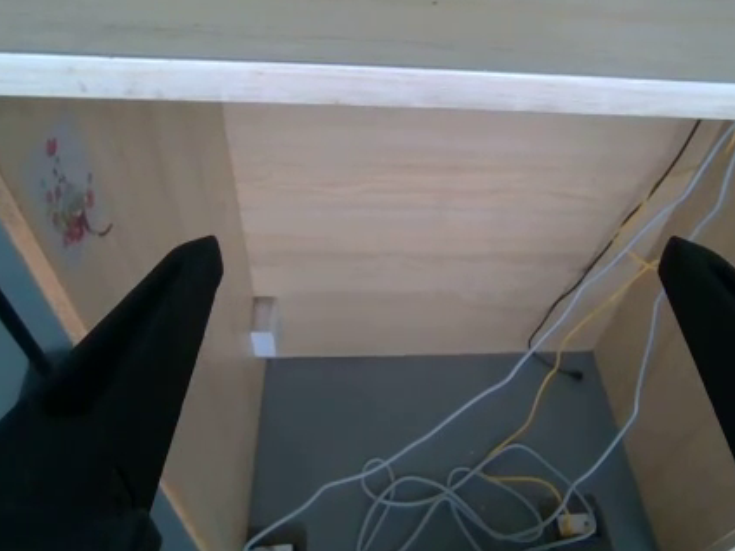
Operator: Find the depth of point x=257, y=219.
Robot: 0.934 m
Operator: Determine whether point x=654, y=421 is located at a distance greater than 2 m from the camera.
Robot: Nope
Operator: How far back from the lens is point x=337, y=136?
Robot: 0.826 m
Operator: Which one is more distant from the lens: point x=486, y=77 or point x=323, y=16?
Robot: Point x=323, y=16
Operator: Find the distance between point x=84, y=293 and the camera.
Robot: 0.364 m
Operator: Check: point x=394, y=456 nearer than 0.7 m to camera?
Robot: Nope
